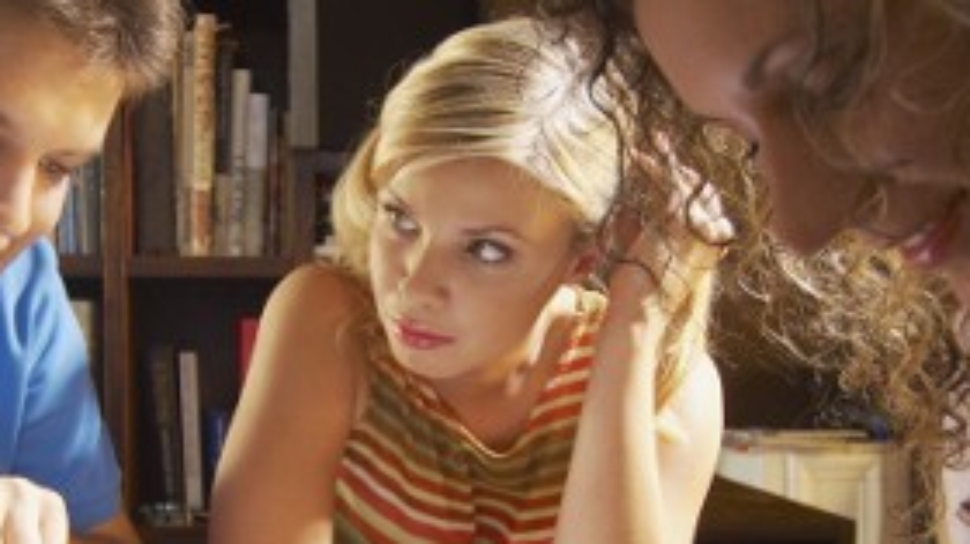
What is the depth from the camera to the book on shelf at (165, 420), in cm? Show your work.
Edge pixels: (161, 346), (168, 510)
Actual span across the view ≈ 26.8 cm
Span in pixels = sqrt((168 - 161)^2 + (510 - 346)^2) = 164 px
Focal length ≈ 1300 px
Distance = focal length * actual span / span in pixels = 1300 * 26.8 / 164 = 212.4 cm
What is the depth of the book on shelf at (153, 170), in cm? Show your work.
Edge pixels: (153, 92), (159, 255)
Actual span across the view ≈ 25.3 cm
Span in pixels = sqrt((159 - 153)^2 + (255 - 92)^2) = 163 px
Distance = focal length * actual span / span in pixels = 1300 * 25.3 / 163 = 201.8 cm
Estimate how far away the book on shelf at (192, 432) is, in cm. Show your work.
Edge pixels: (188, 350), (195, 514)
Actual span across the view ≈ 26.9 cm
Span in pixels = sqrt((195 - 188)^2 + (514 - 350)^2) = 164 px
Distance = focal length * actual span / span in pixels = 1300 * 26.9 / 164 = 213.2 cm
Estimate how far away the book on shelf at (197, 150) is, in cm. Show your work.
Edge pixels: (198, 13), (190, 257)
Actual span across the view ≈ 38.1 cm
Span in pixels = sqrt((198 - 190)^2 + (257 - 13)^2) = 244 px
Distance = focal length * actual span / span in pixels = 1300 * 38.1 / 244 = 203.0 cm
